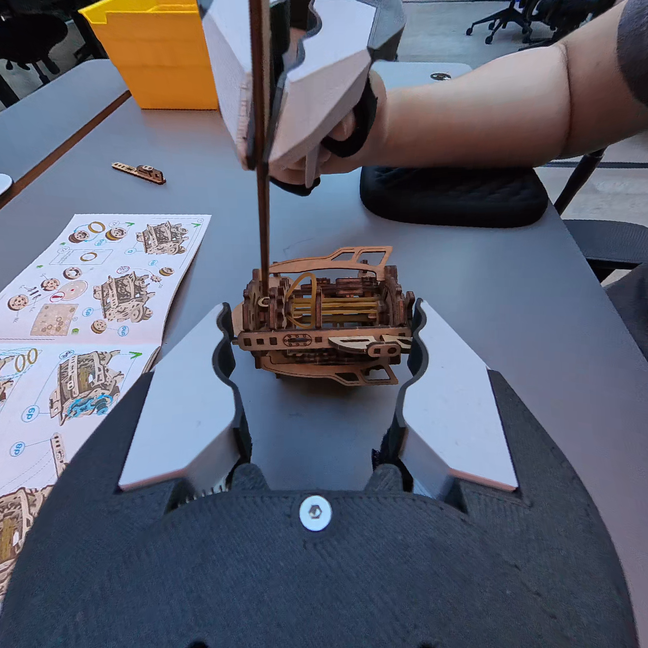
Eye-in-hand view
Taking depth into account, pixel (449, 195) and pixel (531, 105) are 4.0 in apart.
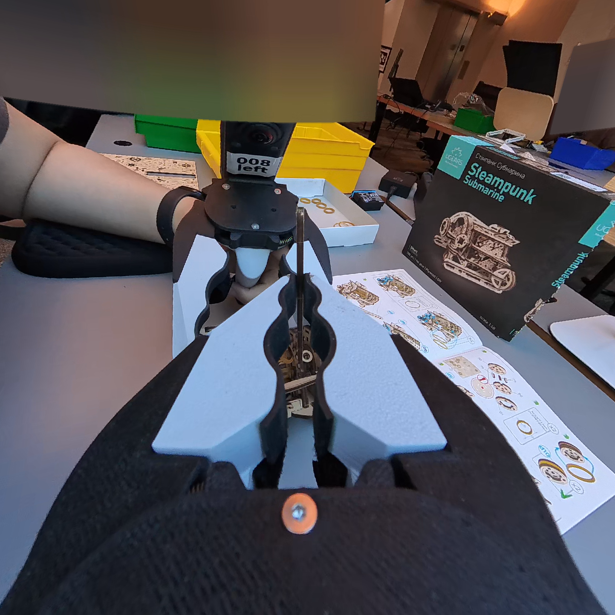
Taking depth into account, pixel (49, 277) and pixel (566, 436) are 20.4 in apart.
